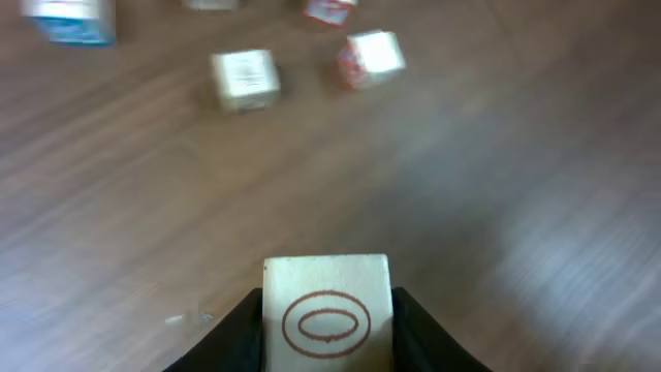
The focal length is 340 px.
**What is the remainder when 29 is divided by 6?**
The remainder is 5.

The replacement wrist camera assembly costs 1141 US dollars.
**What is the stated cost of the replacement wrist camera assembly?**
The stated cost is 1141 US dollars.

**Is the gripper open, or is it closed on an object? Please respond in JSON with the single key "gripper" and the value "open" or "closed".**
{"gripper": "closed"}

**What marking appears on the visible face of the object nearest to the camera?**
Two reddish-brown ovals, one inside the other

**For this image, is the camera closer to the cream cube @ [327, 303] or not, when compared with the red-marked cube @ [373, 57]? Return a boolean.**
true

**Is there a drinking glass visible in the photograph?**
No, there is not.

